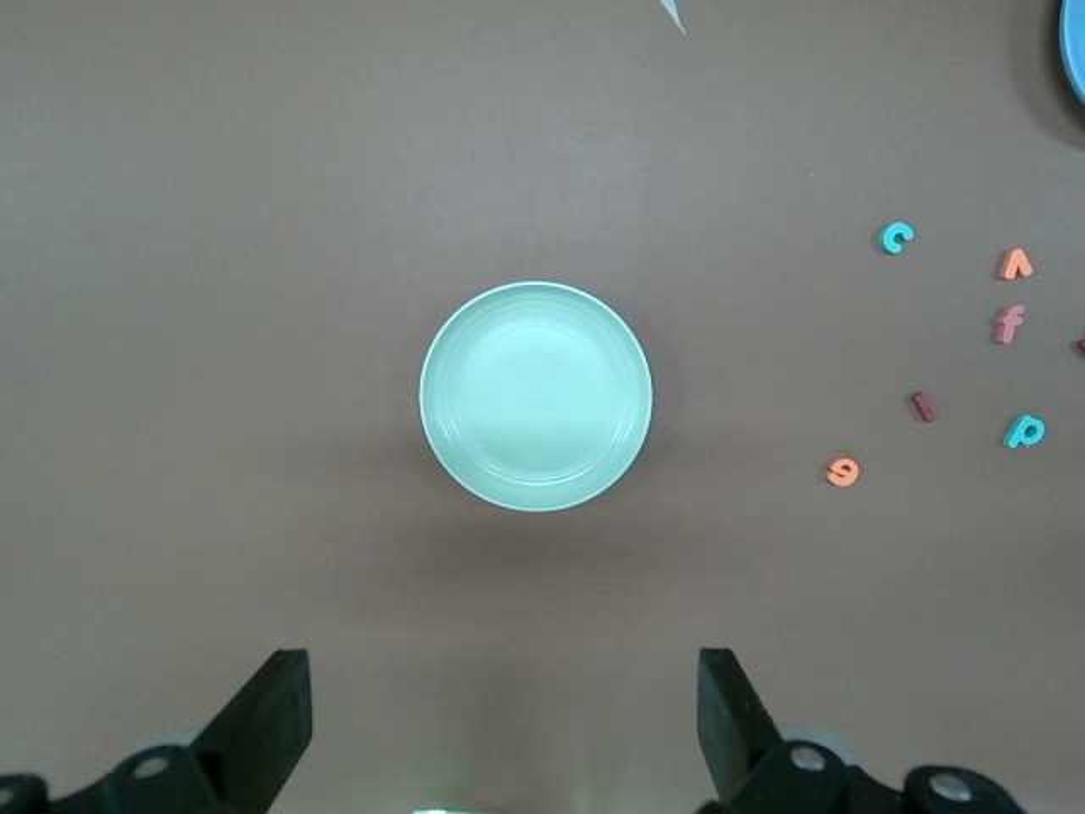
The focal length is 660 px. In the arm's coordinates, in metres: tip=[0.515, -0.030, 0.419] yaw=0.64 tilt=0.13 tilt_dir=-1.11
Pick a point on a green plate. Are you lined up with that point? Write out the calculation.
Green plate: pixel (536, 380)
Spot straight below the gripper: (546, 383)
Offset right in the picture: about -0.008 m
Offset up in the picture: about 0.002 m
Picture right, in the arm's axes = (cos(yaw), sin(yaw)) = (cos(0.64), sin(0.64)) = (0.802, 0.597)
Picture up, in the arm's axes = (-sin(yaw), cos(yaw)) = (-0.597, 0.802)
Move = offset right * picture right + offset up * picture up = -0.008 * (0.802, 0.597) + 0.002 * (-0.597, 0.802) = (-0.008, -0.003) m
Target = tip + move = (0.515, -0.030) + (-0.008, -0.003) = (0.507, -0.033) m
Distance to move = sqrt((-0.008)^2 + (-0.003)^2) = 0.009 m
Lined up (within 0.02 m)? 0.009 < 0.02, so yes
